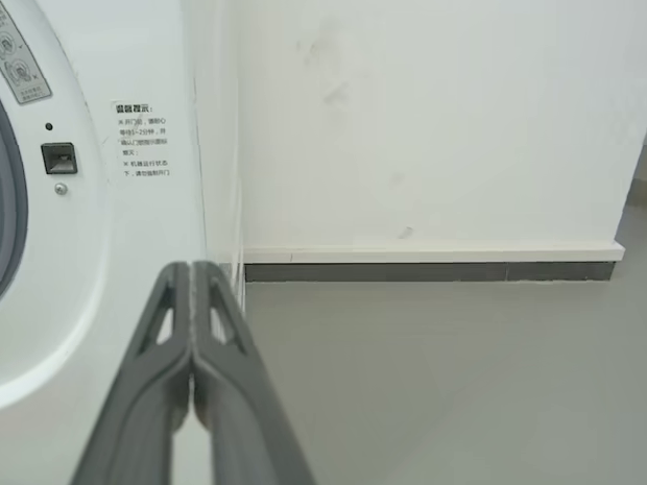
* **the point at <476, 247> vs the point at <408, 411> nearer camera:** the point at <408, 411>
* **the point at <264, 123> camera range:** 91.7 centimeters
* **range delta the point at <391, 149> minus the point at <420, 394>:** 13.3 centimeters
* **est. distance the point at <264, 123> to the point at <420, 394>:** 50.8 centimeters
* **estimated depth of the point at <613, 59>:** 92.4 centimeters
* **the point at <476, 247> → the point at <408, 411> length:** 38.6 centimeters
